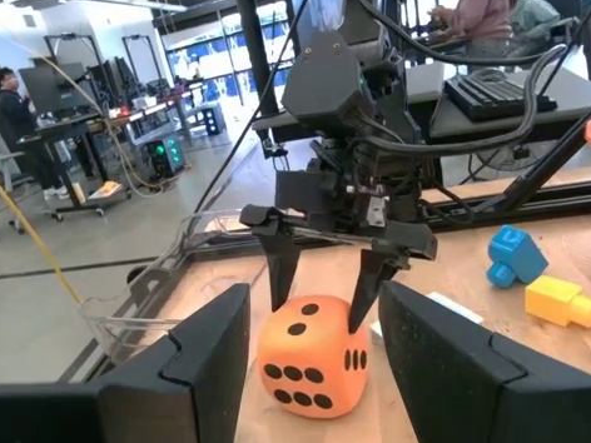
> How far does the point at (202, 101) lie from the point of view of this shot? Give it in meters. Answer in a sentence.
The camera sees the point at (202, 101) at a depth of 5.31 meters.
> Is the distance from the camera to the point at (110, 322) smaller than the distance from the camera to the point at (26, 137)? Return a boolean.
True
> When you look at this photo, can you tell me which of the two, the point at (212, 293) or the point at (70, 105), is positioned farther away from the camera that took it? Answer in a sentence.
Of the two, the point at (212, 293) and the point at (70, 105), the farther is the point at (70, 105).
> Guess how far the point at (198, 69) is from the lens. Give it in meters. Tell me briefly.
The depth of the point at (198, 69) is 5.17 meters.
